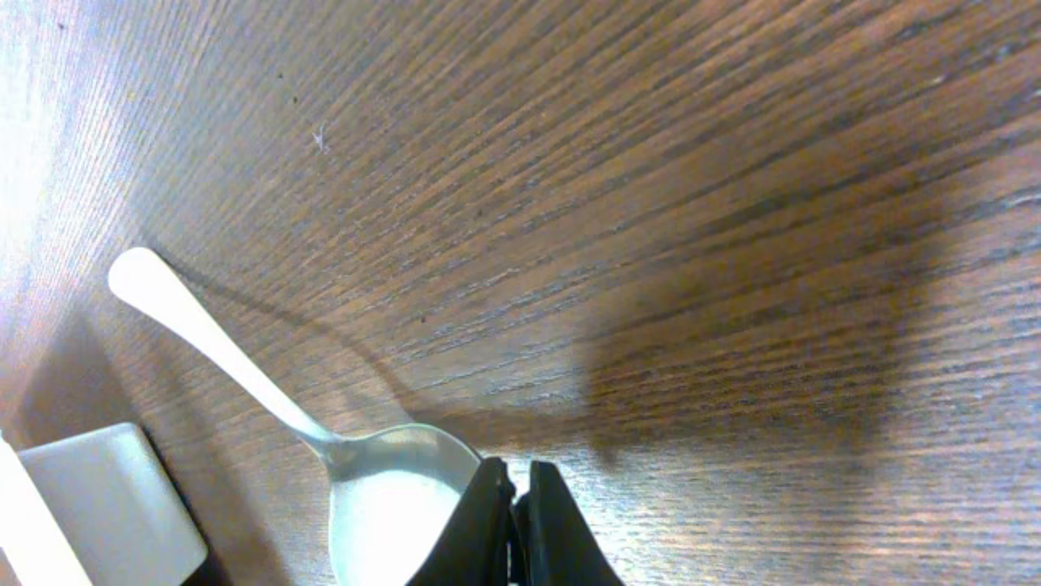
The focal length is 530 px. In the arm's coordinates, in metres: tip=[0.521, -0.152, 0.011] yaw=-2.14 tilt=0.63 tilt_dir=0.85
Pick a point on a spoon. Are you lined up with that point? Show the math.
Spoon: pixel (402, 469)
Spot straight below the gripper: (550, 452)
Gap right in the picture ~ -0.045 m
Gap up in the picture ~ -0.025 m
Picture right, in the arm's axes = (cos(yaw), sin(yaw)) = (cos(-2.14), sin(-2.14)) = (-0.539, -0.842)
Picture up, in the arm's axes = (-sin(yaw), cos(yaw)) = (0.842, -0.539)
Move = gap right * picture right + gap up * picture up = -0.045 * (-0.539, -0.842) + (-0.025) * (0.842, -0.539) = (0.003, 0.051) m
Target = tip + move = (0.521, -0.152) + (0.003, 0.051) = (0.524, -0.101) m
Distance to move = sqrt(0.003**2 + 0.051**2) = 0.051 m
Lined up (within 0.02 m)? 0.051 >= 0.02, so no
